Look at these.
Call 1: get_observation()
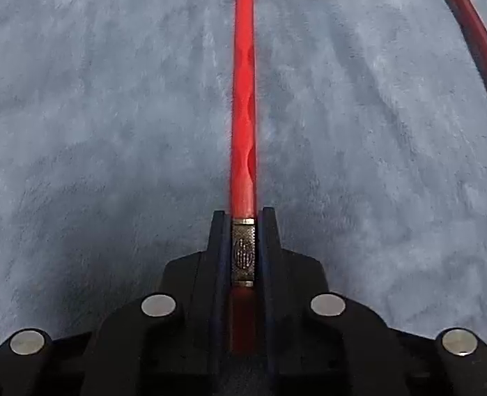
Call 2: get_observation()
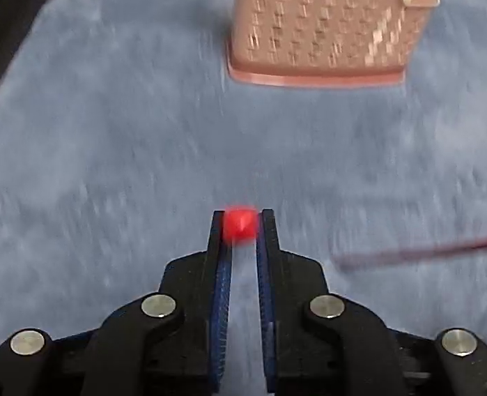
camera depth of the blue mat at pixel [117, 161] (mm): 340
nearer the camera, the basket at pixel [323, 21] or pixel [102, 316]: pixel [102, 316]
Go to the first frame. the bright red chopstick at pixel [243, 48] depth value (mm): 144
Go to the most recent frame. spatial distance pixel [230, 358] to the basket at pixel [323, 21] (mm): 274
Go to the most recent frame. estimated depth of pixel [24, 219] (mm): 307
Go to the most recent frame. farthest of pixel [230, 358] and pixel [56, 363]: pixel [230, 358]
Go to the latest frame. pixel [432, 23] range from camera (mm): 471
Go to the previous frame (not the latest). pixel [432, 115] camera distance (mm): 144
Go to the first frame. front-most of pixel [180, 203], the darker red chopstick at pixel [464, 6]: pixel [180, 203]
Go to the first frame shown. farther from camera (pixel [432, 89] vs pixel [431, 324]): pixel [432, 89]
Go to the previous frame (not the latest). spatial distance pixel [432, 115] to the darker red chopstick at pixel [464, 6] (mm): 58
